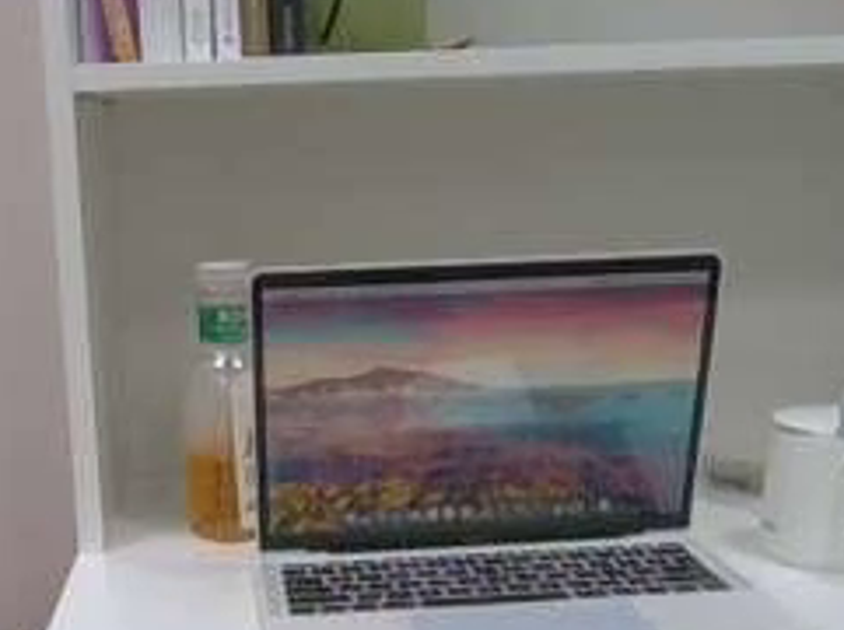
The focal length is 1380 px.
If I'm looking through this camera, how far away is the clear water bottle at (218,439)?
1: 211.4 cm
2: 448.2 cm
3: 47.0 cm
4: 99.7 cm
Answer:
4
